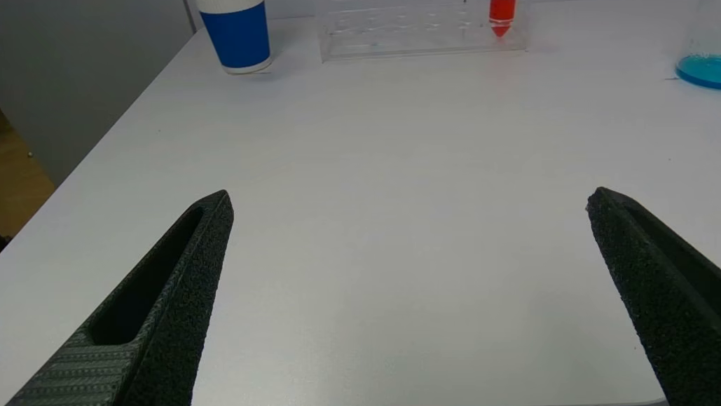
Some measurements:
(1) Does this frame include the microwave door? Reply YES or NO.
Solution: NO
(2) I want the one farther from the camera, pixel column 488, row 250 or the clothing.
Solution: Not visible
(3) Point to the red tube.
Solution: column 503, row 9
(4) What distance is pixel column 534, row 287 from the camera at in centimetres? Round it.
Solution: 26
